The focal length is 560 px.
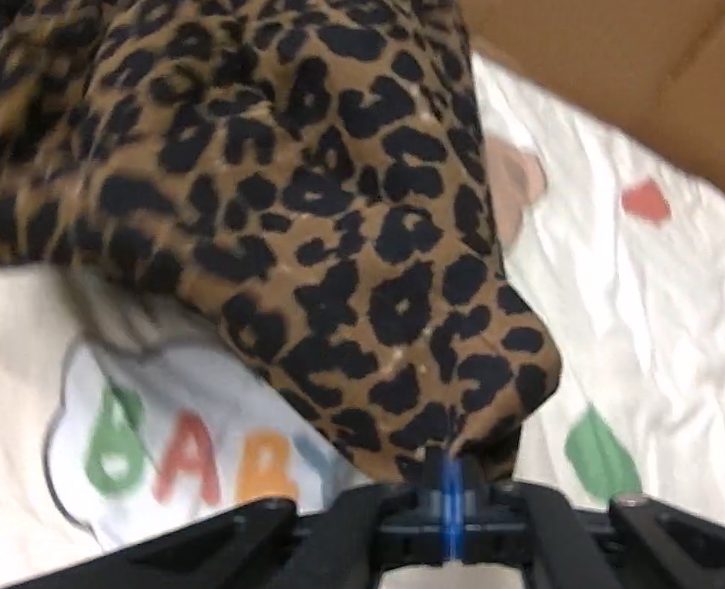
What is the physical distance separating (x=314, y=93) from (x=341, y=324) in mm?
60

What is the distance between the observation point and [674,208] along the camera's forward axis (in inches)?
16.89

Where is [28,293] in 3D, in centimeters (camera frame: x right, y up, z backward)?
(-15.1, 0.2, -21.9)

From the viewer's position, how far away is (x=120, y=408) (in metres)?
0.209

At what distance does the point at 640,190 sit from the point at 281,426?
14.19 inches

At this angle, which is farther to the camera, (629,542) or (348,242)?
(348,242)

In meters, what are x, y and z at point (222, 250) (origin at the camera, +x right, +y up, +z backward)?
(-0.034, 0.011, -0.131)

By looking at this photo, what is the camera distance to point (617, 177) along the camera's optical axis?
16.67 inches

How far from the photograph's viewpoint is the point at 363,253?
0.131 m

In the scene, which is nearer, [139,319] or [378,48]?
[378,48]

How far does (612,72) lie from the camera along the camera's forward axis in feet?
1.527

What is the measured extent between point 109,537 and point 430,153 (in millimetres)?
171

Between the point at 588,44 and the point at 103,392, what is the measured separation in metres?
0.479

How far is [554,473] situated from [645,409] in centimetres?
8.9

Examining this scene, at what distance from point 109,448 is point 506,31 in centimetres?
47.3

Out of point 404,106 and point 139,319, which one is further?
point 139,319

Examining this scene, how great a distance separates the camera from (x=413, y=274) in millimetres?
130

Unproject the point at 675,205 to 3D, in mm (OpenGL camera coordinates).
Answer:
(268, 81, -430)

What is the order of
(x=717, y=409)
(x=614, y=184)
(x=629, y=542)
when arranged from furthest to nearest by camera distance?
(x=614, y=184), (x=717, y=409), (x=629, y=542)

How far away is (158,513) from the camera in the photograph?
191 millimetres

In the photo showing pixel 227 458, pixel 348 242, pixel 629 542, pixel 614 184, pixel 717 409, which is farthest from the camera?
pixel 614 184

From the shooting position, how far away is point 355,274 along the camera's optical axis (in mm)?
130

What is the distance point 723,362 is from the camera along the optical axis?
1.145ft
